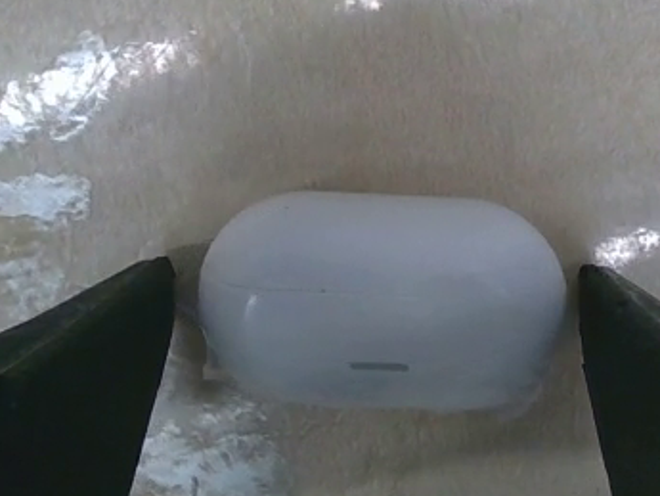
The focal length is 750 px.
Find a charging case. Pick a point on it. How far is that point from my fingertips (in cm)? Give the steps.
Where the fingertips would meet: at (372, 278), depth ≈ 14.8 cm
Charging case: at (345, 301), depth ≈ 12.8 cm
Forward = object depth - fingertip depth = 12.8 - 14.8 = -2.0 cm
Right of the fingertips ≈ -0.4 cm
Down from the fingertips ≈ 0.1 cm
Straight-line distance = √(forward² + right² + down²) = √((-2.0)² + (-0.4)² + 0.1²) = 2.0 cm
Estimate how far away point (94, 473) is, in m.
0.109
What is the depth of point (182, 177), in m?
0.149
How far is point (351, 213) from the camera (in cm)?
13.2
